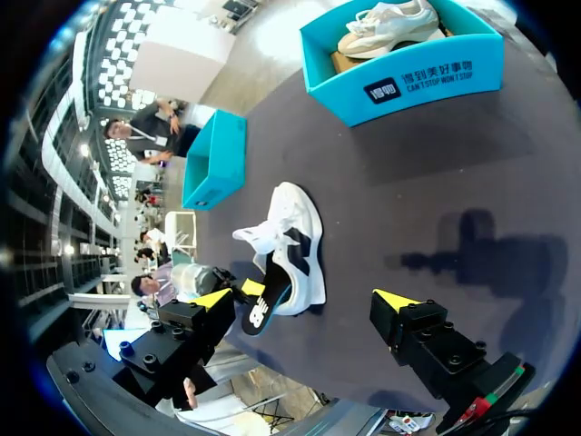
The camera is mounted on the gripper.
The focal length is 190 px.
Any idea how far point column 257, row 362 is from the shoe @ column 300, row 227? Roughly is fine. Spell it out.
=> one hundred eighty-three centimetres
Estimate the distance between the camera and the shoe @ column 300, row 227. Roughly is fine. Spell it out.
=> thirty-eight centimetres
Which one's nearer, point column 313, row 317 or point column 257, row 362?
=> point column 313, row 317
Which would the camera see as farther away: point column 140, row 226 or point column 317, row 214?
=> point column 140, row 226
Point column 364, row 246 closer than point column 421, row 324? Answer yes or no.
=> no
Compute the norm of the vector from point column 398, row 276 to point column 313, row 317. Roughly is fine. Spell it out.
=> twenty-two centimetres
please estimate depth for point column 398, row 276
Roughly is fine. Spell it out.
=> twenty-nine centimetres
